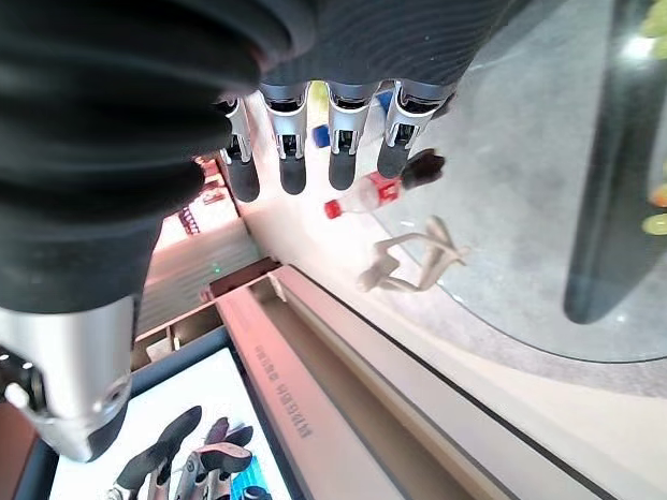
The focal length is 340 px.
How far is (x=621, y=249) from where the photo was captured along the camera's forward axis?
0.427m

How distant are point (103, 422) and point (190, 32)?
70mm

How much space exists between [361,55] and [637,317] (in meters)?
0.549

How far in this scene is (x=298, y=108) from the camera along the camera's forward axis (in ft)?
0.367

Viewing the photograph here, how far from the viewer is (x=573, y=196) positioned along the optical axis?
45.2 centimetres

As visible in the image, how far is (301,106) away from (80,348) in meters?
0.090

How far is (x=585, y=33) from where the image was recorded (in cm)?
38.2

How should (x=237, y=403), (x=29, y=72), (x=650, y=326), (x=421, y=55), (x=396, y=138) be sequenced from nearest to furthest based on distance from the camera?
(x=29, y=72) → (x=421, y=55) → (x=396, y=138) → (x=650, y=326) → (x=237, y=403)

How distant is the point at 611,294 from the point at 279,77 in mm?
546

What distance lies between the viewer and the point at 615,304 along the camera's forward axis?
0.458 metres

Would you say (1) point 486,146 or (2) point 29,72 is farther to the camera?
(1) point 486,146

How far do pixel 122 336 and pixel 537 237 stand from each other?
0.566 m

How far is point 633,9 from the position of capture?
13.23 inches

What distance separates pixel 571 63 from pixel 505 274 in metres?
0.311

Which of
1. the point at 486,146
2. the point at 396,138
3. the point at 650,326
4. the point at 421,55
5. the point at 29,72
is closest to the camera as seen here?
the point at 29,72

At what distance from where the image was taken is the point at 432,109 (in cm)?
12.8

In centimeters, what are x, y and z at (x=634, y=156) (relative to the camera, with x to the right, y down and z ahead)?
(32.0, -10.0, 38.0)

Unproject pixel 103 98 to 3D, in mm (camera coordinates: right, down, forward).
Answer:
(-27, -18, 39)

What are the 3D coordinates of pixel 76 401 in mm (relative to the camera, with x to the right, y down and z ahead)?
(-46, 27, 58)

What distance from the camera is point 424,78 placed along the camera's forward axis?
0.076 metres

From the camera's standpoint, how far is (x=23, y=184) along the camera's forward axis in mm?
39
